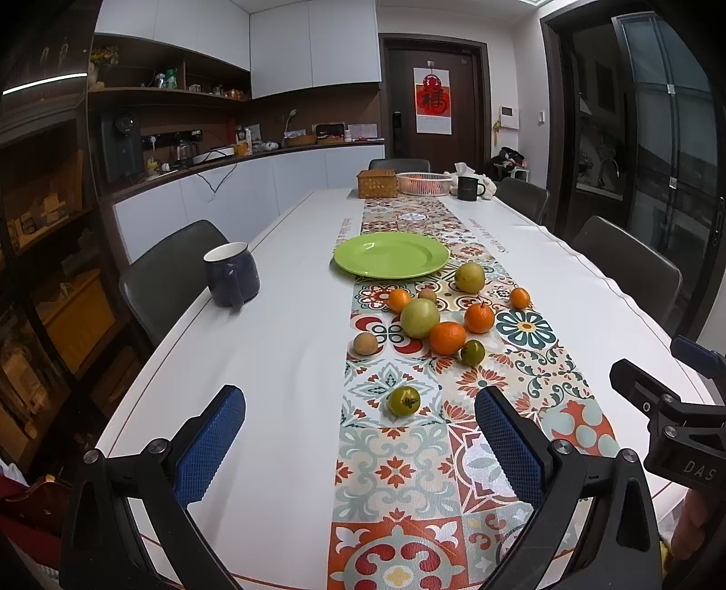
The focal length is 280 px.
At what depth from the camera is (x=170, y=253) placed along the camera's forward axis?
0.481 m

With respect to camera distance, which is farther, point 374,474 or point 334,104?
point 334,104

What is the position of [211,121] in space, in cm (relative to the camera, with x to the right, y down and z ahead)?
(-115.1, -144.7, 156.9)

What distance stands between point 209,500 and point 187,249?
0.530m

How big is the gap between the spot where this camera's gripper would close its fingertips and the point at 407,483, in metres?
0.126

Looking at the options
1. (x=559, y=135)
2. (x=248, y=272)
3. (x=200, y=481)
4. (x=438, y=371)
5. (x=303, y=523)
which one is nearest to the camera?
(x=200, y=481)

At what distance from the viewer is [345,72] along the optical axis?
149.7 centimetres

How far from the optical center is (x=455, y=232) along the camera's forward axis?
670 millimetres

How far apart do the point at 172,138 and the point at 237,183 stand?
57.9 cm

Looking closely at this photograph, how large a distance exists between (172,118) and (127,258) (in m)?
1.192

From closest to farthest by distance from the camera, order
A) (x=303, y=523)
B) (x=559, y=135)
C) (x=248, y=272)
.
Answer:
(x=303, y=523) → (x=248, y=272) → (x=559, y=135)

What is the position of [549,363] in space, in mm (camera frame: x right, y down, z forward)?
(230, 67, 279)

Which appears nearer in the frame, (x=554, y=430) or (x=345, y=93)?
(x=554, y=430)

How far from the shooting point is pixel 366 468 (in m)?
0.205

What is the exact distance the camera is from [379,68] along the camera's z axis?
4.834ft

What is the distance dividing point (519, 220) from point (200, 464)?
994 mm

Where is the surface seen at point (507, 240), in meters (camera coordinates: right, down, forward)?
(0.376, -0.174, 0.628)

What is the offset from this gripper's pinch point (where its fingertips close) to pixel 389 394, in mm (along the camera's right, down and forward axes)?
(29, 52, 141)

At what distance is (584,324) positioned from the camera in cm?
33.2

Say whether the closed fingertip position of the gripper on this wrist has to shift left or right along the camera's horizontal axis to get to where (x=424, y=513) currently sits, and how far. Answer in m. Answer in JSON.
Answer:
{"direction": "right", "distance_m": 0.049}

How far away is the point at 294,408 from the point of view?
261mm

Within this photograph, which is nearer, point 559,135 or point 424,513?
point 424,513

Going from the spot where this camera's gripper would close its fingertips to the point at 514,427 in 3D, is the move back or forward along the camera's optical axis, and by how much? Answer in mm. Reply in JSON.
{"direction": "back", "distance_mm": 55}

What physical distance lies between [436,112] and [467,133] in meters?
0.345

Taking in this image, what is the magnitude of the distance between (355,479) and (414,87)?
2.748 m

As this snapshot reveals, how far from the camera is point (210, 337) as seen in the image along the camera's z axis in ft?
1.187

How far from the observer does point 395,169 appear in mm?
1436
